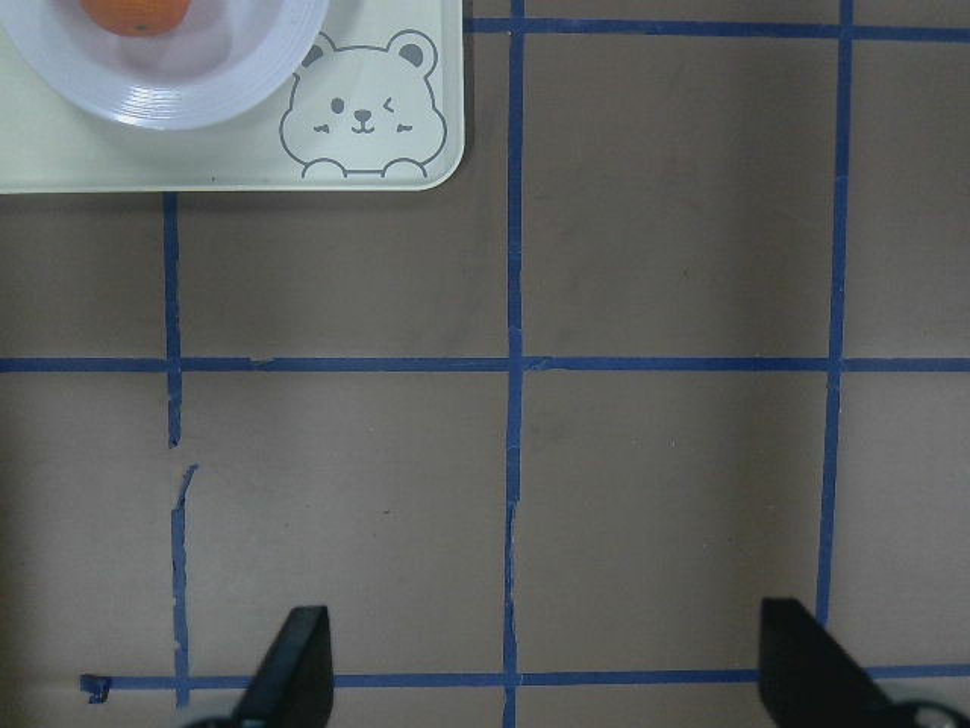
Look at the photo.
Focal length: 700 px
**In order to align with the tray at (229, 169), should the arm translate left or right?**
left

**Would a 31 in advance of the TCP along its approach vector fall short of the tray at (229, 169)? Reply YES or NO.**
NO

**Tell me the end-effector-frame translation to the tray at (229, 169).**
left: 7.7 in, then up: 6.2 in, then forward: 13.9 in

